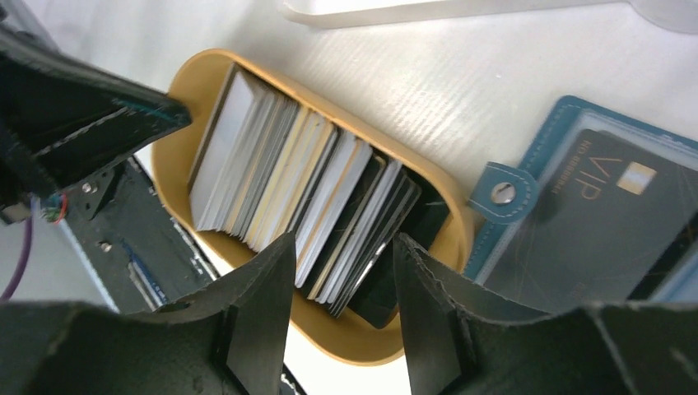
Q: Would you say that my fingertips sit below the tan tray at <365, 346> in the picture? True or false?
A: False.
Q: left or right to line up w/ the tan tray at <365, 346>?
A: Right, that's it.
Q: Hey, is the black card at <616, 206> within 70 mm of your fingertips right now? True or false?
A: false
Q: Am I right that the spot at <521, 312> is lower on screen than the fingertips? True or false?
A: True.
